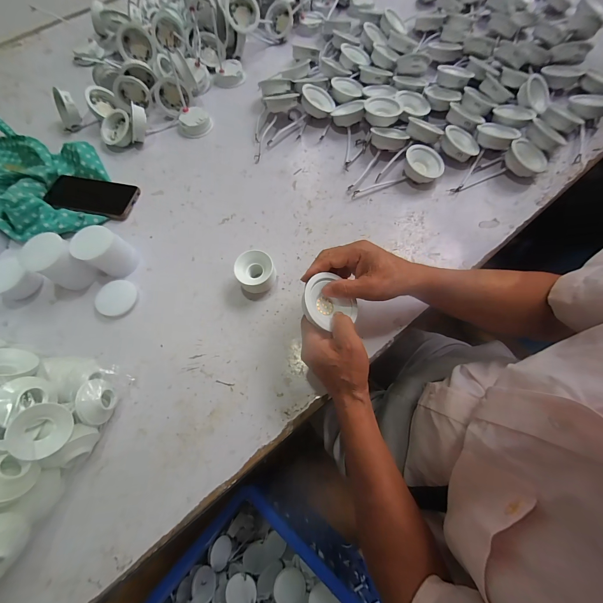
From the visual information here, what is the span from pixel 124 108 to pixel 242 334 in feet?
1.903

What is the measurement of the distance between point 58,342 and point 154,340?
154 millimetres

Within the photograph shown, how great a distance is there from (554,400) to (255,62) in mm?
851

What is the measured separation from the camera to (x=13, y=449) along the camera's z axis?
0.297m

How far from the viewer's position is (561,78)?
21.85 inches

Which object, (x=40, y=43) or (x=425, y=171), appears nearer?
(x=425, y=171)

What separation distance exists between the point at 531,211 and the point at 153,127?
0.744m

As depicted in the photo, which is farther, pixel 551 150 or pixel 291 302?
pixel 551 150

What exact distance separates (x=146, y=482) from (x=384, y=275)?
392mm

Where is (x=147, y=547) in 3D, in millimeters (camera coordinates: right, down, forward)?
(-180, 287, 331)

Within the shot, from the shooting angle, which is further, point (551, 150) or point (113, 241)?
point (551, 150)

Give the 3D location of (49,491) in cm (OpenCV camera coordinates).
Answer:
(-29.2, 22.0, 33.0)

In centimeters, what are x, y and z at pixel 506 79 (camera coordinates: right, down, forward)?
(40.5, -43.8, 56.2)

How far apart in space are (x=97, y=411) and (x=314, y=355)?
28.5 cm

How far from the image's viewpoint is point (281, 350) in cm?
41.5

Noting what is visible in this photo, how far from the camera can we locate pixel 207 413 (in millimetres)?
385

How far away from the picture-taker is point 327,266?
33.6 centimetres

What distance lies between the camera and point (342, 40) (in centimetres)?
64.1

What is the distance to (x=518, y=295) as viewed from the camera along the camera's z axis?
0.343 metres

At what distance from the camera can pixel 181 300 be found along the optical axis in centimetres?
45.0

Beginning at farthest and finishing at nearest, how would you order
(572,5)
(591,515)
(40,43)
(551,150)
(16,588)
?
(40,43) > (572,5) > (551,150) > (16,588) > (591,515)

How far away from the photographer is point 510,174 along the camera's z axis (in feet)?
1.652

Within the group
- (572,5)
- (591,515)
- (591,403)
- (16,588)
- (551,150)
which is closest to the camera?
(591,515)
